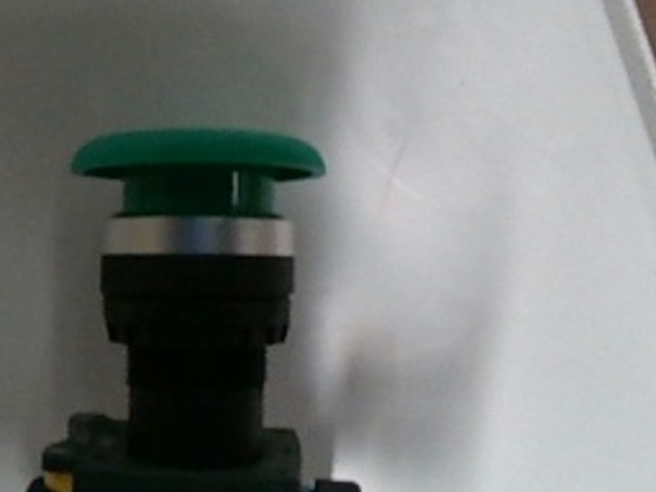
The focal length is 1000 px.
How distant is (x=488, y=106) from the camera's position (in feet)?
0.683

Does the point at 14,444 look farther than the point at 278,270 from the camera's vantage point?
Yes

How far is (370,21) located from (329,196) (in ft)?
0.121

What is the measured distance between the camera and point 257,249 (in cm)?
14.4

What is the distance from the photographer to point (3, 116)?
7.62 inches

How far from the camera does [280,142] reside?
0.487 ft

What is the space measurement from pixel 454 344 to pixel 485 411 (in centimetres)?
1.6

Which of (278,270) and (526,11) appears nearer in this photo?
(278,270)

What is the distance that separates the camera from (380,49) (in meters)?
0.204

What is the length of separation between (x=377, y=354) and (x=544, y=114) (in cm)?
6.1

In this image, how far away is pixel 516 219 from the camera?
21.2 cm

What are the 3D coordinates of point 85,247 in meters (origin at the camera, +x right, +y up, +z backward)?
(-0.049, 0.000, -0.198)

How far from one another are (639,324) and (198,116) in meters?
0.105

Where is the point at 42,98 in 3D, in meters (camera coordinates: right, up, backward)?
(-0.057, 0.030, -0.194)

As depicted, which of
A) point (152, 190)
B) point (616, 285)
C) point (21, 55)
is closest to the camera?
point (152, 190)

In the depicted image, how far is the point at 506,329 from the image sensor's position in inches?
8.43

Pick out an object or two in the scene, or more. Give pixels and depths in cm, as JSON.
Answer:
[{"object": "round green cap", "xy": [198, 160], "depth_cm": 14.3}]

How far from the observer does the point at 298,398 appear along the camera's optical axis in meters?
0.210
